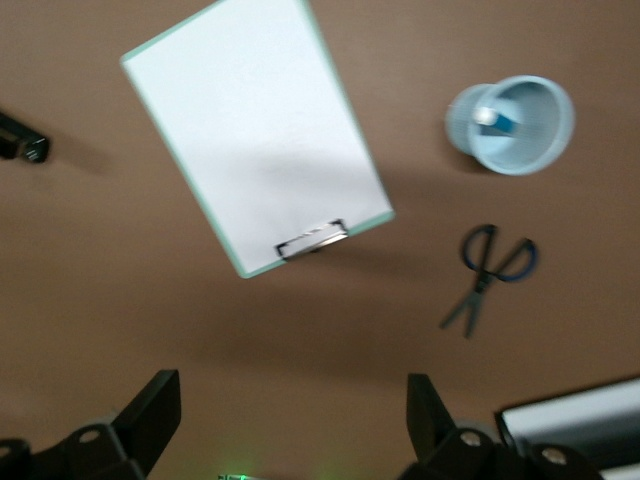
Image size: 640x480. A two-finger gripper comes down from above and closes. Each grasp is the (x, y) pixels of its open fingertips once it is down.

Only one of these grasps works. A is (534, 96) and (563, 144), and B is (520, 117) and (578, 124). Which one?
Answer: B

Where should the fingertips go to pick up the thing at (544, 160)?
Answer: [[484, 137], [497, 62]]

